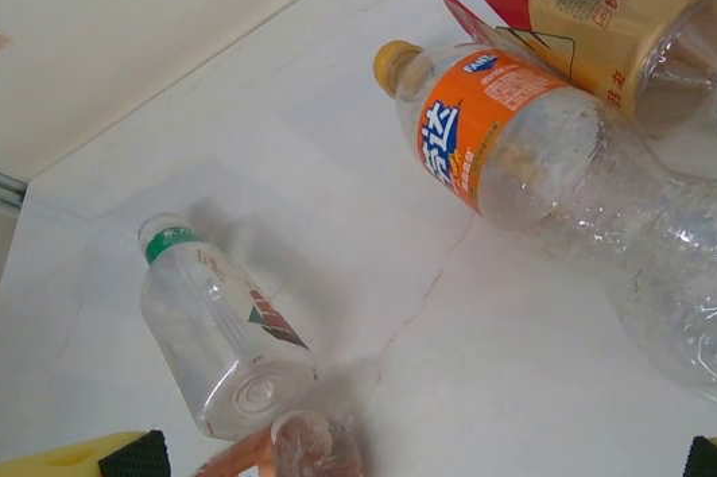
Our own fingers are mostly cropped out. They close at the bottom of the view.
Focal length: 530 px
Input: Does the label at column 489, row 86 lie closer than 3.5 inches to the tips of the claw?
Output: No
